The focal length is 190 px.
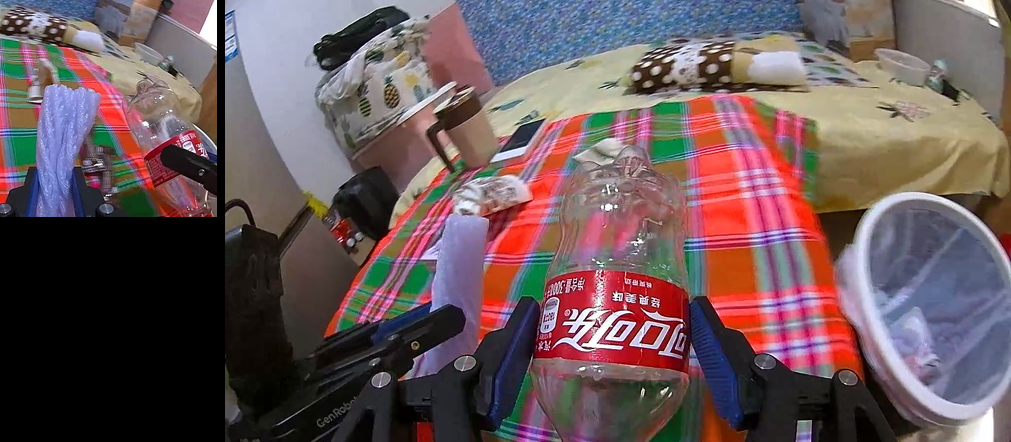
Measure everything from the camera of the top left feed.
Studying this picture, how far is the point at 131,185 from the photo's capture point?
22.7 centimetres

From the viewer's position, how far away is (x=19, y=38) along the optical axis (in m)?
0.69

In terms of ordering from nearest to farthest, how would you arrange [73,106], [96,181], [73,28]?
[73,106] → [96,181] → [73,28]

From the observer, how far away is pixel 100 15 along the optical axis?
1430 millimetres

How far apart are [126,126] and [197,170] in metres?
0.21

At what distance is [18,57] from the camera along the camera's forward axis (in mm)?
356

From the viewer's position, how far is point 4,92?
0.841 ft

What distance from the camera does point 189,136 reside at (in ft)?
0.52

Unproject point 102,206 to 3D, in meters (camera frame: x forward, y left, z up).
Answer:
(0.078, 0.001, -0.043)

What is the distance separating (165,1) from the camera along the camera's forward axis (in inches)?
51.37

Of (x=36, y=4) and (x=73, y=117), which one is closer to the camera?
(x=73, y=117)

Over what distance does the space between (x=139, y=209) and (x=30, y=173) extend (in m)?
0.16

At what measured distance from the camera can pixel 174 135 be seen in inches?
6.25

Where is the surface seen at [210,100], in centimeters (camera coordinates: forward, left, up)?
(112.9, -68.8, 6.1)

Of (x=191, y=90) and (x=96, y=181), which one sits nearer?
(x=96, y=181)

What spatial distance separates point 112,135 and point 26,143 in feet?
0.44

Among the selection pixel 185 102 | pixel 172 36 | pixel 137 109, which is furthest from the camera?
pixel 172 36

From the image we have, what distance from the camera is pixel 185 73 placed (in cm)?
129.0

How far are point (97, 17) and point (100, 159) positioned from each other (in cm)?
147.4

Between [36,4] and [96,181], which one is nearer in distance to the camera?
[96,181]

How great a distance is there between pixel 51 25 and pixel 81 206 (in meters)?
0.80

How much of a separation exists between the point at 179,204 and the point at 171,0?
60.57 inches

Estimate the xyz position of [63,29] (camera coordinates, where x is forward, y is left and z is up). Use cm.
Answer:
(75.5, 17.5, 34.5)
